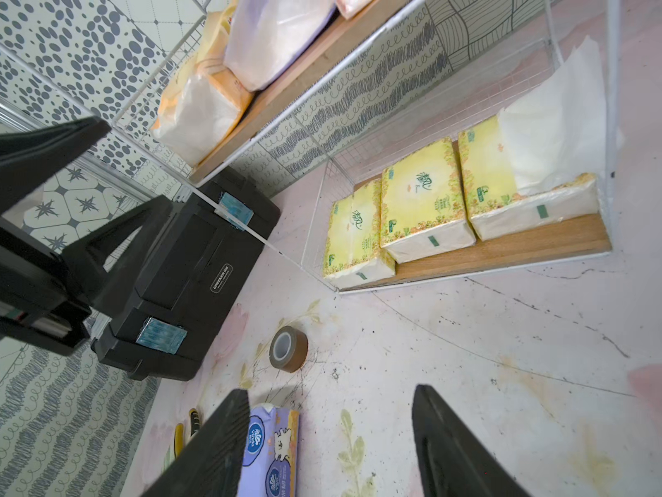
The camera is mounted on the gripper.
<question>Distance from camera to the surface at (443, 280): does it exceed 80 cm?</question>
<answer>No</answer>
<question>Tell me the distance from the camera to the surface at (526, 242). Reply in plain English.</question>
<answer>The z-distance from the camera to the surface at (526, 242) is 27.0 cm.</answer>
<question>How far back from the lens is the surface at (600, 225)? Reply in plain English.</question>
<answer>In camera coordinates, the surface at (600, 225) has a depth of 23.9 cm.</answer>
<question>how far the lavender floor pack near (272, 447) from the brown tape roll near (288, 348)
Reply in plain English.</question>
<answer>Measured in 3D, the distance from the lavender floor pack near (272, 447) to the brown tape roll near (288, 348) is 11.6 cm.</answer>
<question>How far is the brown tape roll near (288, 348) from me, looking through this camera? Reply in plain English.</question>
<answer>Relative to the camera, the brown tape roll near (288, 348) sits at a depth of 40.0 cm.</answer>
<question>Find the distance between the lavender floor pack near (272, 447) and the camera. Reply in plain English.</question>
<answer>The distance between the camera and the lavender floor pack near (272, 447) comes out to 30.8 cm.</answer>
